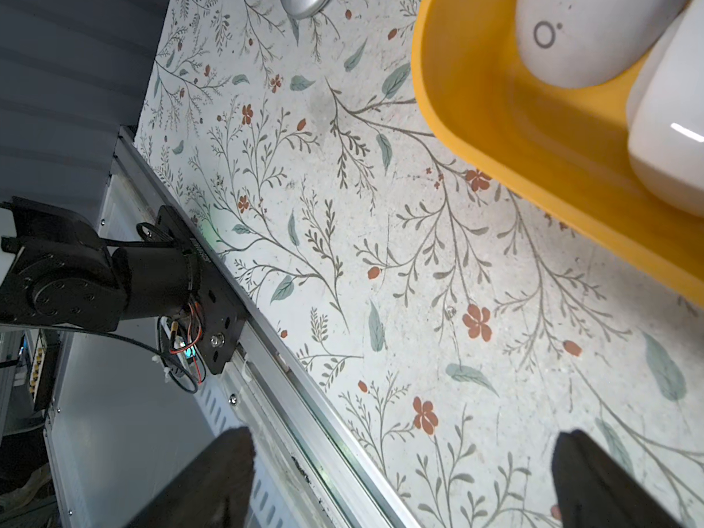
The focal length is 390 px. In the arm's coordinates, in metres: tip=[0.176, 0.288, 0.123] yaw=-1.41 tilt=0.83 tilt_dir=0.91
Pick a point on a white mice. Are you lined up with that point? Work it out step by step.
White mice: at (700, 160)
Going straight down, the gripper lands at: (551, 365)
Error right in the image ~ 0.062 m
Error up in the image ~ 0.077 m
Image right, in the arm's axes = (cos(yaw), sin(yaw)) = (cos(-1.41), sin(-1.41)) = (0.160, -0.987)
Image up, in the arm's axes = (-sin(yaw), cos(yaw)) = (0.987, 0.160)
Move = error right * image right + error up * image up = 0.062 * (0.160, -0.987) + 0.077 * (0.987, 0.160) = (0.086, -0.049) m
New position = tip + move = (0.176, 0.288) + (0.086, -0.049) = (0.262, 0.239) m
Distance to move = sqrt(0.086**2 + (-0.049)**2) = 0.099 m
Lined up (within 0.02 m)? 0.099 >= 0.02, so no
